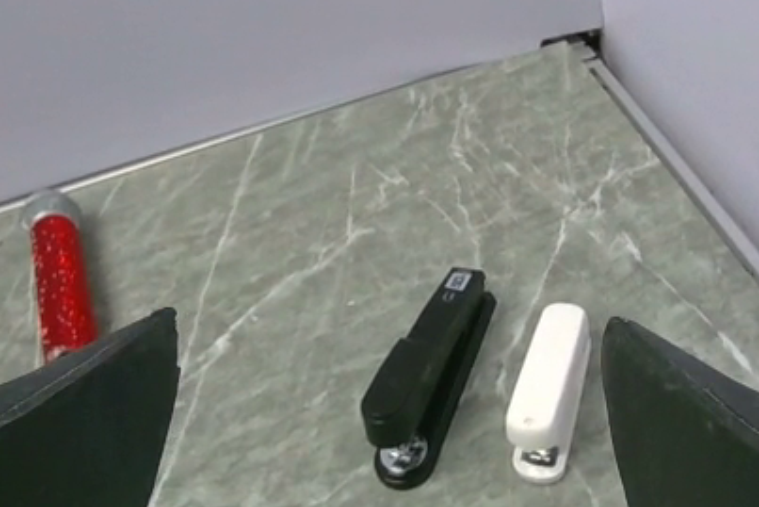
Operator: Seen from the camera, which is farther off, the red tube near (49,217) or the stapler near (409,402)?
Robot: The red tube.
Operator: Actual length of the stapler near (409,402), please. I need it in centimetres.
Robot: 14.7 centimeters.
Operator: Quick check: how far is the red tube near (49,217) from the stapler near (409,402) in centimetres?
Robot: 41.9 centimeters.
